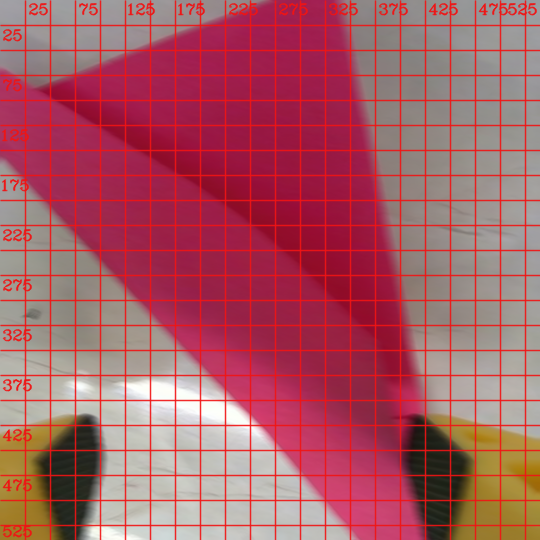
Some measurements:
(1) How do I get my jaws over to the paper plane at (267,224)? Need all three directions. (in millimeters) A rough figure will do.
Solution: Right by 4 millimetres, up by 37 millimetres, forward by 29 millimetres
